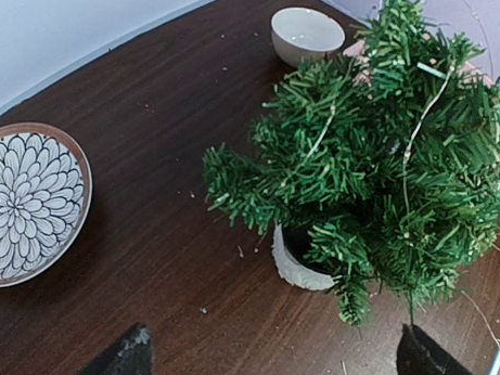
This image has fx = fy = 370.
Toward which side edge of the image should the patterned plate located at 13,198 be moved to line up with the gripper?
Right
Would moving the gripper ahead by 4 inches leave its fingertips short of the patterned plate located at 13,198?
Yes
